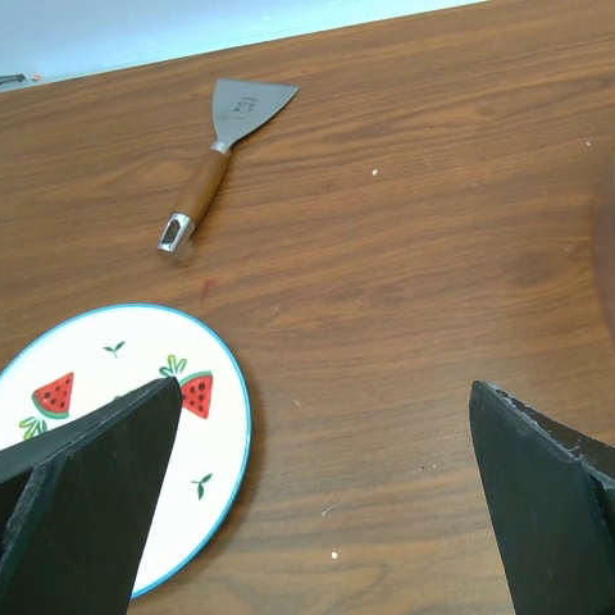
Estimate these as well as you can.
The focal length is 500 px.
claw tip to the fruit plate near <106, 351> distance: 28.9 cm.
